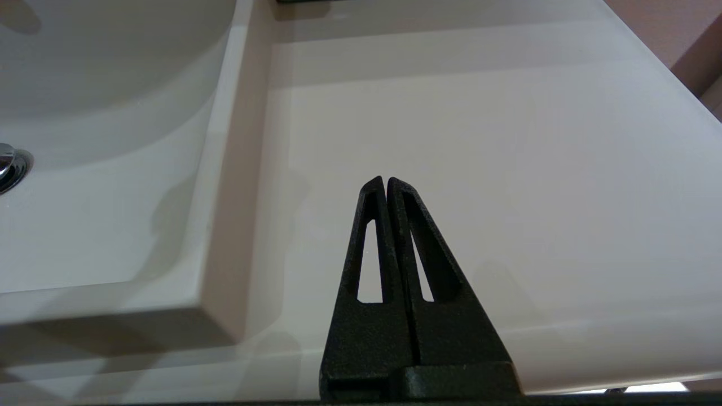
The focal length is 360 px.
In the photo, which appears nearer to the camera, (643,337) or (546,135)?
(643,337)

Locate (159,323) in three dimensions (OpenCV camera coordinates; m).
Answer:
(-0.103, 0.061, 0.182)

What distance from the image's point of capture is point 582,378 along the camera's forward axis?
196mm

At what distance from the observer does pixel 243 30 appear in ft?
0.986

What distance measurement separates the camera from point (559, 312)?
0.716 ft

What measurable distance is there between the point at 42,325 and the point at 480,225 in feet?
0.837

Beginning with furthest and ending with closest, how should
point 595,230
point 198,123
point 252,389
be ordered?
point 198,123
point 595,230
point 252,389

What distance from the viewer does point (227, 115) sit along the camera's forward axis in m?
0.250

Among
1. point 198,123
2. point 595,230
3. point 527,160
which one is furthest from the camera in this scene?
point 198,123

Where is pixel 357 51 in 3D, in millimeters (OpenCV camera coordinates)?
(-5, -160, 378)

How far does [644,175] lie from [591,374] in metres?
0.164

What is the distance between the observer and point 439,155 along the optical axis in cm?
29.4

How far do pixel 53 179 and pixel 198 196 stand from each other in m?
0.257

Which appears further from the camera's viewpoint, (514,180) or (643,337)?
(514,180)

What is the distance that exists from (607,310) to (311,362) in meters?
0.180

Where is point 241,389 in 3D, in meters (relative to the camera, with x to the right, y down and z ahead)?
(-0.067, 0.103, 0.200)

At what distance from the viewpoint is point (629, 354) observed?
202mm

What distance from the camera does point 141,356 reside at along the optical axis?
21.0cm

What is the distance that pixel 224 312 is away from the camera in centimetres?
19.7

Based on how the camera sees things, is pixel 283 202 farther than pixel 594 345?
Yes

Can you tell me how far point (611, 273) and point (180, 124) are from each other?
392 millimetres

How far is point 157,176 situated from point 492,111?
1.019 ft

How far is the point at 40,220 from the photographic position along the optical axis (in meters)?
0.322
